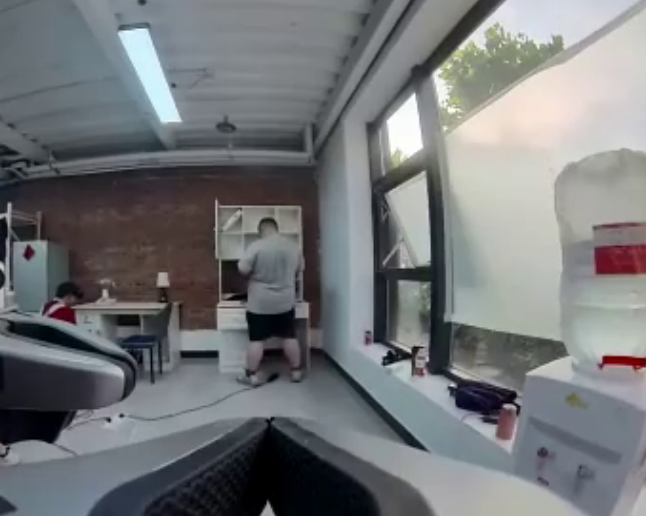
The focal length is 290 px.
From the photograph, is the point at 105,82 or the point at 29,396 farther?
the point at 105,82

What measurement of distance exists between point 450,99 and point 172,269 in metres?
3.360

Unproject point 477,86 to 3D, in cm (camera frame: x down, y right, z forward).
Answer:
(-102.5, 95.2, 157.2)

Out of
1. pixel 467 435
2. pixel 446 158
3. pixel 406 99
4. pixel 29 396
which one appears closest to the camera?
pixel 29 396

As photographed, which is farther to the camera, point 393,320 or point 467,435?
point 393,320

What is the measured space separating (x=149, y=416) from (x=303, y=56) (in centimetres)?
318.2

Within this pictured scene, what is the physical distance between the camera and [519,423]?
2.014ft

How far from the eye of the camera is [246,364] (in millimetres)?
2582

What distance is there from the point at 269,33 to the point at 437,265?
2.093 m

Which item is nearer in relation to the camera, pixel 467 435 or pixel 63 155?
pixel 467 435

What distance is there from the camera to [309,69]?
240.8 centimetres

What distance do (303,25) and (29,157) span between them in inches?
141.73

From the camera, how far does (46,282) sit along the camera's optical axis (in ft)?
7.668

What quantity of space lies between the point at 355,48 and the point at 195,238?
2.703 metres

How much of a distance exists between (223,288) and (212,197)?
3.906 feet

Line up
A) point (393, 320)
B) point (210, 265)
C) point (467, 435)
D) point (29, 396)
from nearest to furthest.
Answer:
1. point (29, 396)
2. point (467, 435)
3. point (393, 320)
4. point (210, 265)

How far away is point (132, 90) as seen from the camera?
1900mm

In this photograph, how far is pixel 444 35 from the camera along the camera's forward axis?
5.462 ft

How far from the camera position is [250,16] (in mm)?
1713

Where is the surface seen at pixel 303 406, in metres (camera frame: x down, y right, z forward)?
(1.204, -0.126, 2.174)

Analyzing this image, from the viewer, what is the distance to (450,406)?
4.559 feet

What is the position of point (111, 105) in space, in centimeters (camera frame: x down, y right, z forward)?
(-164.4, -210.2, 232.9)

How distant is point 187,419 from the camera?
179.0cm
